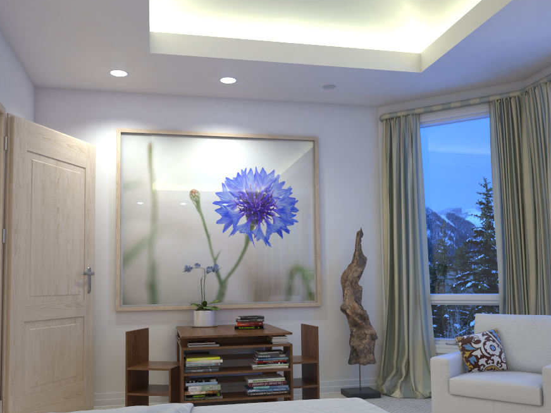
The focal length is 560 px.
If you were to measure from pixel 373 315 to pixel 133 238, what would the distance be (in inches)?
84.0

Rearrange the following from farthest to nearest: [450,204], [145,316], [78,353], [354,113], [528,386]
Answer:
[354,113] > [450,204] > [145,316] > [78,353] > [528,386]

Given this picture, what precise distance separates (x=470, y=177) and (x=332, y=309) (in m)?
1.60

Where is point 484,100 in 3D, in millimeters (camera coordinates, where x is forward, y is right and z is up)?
(4542, 1676, 842)

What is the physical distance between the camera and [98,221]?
4450 mm

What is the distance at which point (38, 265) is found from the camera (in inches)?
145

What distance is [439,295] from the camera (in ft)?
15.2

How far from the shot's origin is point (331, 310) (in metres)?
4.75

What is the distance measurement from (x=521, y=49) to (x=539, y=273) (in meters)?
1.60

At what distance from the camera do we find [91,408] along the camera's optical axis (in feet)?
13.4

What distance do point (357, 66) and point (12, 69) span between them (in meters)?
2.38

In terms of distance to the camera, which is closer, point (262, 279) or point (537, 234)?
point (537, 234)

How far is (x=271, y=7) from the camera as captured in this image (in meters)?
4.00

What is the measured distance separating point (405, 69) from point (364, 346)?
85.7 inches

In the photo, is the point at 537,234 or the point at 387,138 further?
the point at 387,138

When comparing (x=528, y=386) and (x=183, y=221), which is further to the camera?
(x=183, y=221)

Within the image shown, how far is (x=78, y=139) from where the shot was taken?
423cm

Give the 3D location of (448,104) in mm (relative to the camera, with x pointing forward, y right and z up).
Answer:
(4685, 1427, 838)

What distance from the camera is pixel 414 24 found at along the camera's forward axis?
426 centimetres

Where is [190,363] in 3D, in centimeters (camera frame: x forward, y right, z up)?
(360, -56, -102)

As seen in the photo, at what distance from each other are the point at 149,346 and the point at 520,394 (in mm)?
2723

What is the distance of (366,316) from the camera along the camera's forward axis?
14.8ft

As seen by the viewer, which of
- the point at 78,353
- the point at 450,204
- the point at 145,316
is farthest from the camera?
the point at 450,204
